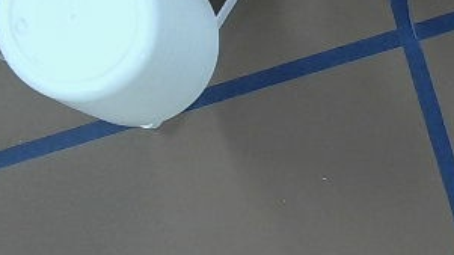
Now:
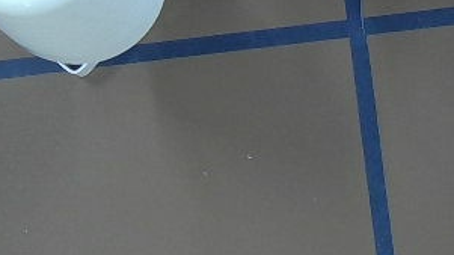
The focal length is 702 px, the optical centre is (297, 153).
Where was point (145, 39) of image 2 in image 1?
[206, 87]
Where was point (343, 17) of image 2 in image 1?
[393, 27]
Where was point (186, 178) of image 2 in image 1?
[267, 209]
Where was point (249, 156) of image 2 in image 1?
[324, 177]
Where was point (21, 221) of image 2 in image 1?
out of view
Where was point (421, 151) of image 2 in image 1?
out of view
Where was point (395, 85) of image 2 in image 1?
out of view
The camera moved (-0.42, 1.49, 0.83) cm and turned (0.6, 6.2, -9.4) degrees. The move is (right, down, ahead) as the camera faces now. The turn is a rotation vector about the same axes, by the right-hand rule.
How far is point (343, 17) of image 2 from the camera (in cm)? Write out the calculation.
Match in image 1: (393, 27)
Lens distortion: small
Corrected for the turn = (393, 27) rotated by (-0.6, -6.2, 9.4) degrees = (335, 47)
Shift in y = 47 - 17 = 30 px
Pixels from centre = 47 - 153 = -106 px
Depth = (focal length × move down - pixels from centre × move ahead) / shift = (702 × 1.49 - (-106) × 0.83) / 30 = (1045.98 - (-87.98)) / 30 = 1133.96 / 30 = 37.8 cm
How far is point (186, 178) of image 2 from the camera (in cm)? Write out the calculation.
Match in image 1: (267, 209)
Lens distortion: small
Corrected for the turn = (267, 209) rotated by (-0.6, -6.2, 9.4) degrees = (181, 205)
Shift in y = 205 - 178 = 27 px
Pixels from centre = 205 - 153 = 52 px
Depth = (focal length × move down - pixels from centre × move ahead) / shift = (702 × 1.49 - 52 × 0.83) / 27 = (1045.98 - 43.16) / 27 = 1002.82 / 27 = 37.1 cm
